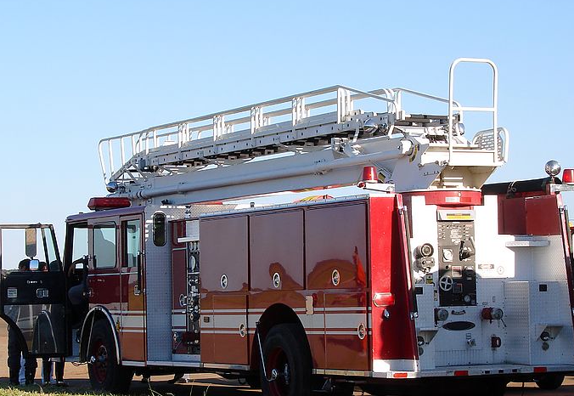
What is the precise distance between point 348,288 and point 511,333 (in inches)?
73.2

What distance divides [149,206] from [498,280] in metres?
5.35

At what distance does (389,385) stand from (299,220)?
206cm

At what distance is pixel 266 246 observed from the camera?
13.8 metres

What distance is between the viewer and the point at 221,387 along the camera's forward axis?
725 inches

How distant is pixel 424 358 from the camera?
12062 millimetres

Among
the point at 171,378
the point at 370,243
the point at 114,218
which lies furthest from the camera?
the point at 171,378

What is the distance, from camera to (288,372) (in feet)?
43.7

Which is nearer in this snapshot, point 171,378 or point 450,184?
point 450,184

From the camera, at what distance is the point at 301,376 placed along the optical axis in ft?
42.4

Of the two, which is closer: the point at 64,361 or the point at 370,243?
the point at 370,243

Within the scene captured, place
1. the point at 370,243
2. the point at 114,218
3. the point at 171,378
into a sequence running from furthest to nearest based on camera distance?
the point at 171,378 → the point at 114,218 → the point at 370,243

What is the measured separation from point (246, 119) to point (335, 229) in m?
3.28

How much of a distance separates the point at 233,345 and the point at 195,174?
3.04m

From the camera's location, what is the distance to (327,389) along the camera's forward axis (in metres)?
12.8

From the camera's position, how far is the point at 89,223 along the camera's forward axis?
57.0 ft

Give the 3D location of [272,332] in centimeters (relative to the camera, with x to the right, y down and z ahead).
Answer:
(-16, 150, 1351)

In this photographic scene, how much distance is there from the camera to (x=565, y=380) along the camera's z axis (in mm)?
19011

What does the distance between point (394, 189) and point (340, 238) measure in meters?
0.85

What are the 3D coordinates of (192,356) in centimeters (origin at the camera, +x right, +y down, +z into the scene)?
(-121, 203, 1551)

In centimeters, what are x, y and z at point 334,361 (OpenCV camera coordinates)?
(49, 169, 1249)

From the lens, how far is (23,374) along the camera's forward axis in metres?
18.4

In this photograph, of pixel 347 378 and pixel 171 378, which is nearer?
pixel 347 378
